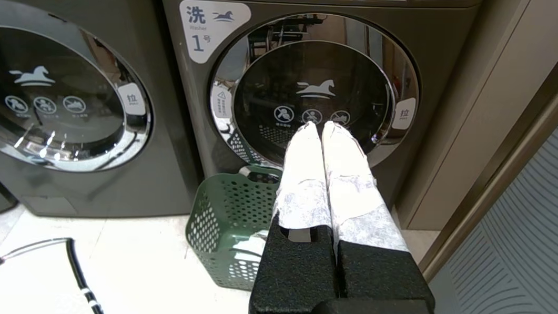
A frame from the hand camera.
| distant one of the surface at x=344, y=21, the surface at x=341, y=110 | surface at x=341, y=110 |
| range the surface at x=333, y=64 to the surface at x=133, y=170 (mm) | 721 |
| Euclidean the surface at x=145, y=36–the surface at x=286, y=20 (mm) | 330 |
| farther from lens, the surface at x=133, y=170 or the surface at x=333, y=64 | surface at x=133, y=170 |
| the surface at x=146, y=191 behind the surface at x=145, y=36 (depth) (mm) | 411 |
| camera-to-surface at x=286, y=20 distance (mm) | 696 |
